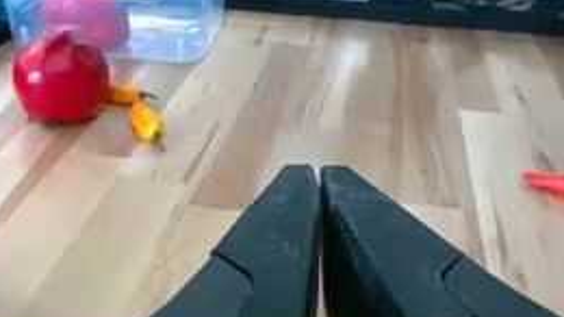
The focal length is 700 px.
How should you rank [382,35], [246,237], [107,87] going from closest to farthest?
[246,237]
[107,87]
[382,35]

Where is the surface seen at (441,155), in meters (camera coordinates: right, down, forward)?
(0.109, -0.003, 0.488)

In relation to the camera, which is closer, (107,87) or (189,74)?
(107,87)

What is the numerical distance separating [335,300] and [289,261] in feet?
0.07

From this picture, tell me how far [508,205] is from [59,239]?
26.4cm

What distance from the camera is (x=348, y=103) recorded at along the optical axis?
55.3cm

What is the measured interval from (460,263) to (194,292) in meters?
0.03

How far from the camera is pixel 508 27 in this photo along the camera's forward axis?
2.363 feet

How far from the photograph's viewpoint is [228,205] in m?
0.42

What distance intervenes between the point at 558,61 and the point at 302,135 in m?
0.29

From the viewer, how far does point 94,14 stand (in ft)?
2.00

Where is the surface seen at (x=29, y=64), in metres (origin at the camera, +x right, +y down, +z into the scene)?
(-0.175, -0.065, 0.476)

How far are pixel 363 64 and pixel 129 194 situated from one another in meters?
0.28

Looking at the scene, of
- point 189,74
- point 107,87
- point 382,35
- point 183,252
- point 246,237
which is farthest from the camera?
point 382,35

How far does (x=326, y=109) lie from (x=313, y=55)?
0.11m

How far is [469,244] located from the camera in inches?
15.72

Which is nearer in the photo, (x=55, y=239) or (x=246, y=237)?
(x=246, y=237)

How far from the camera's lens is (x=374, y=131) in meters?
0.51

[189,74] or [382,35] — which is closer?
[189,74]

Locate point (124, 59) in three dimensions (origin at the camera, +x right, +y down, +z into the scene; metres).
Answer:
(-0.141, -0.088, 0.617)

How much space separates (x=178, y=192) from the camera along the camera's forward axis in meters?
0.43

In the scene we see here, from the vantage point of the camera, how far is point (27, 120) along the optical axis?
19.96 inches

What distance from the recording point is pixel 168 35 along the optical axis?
0.62 metres
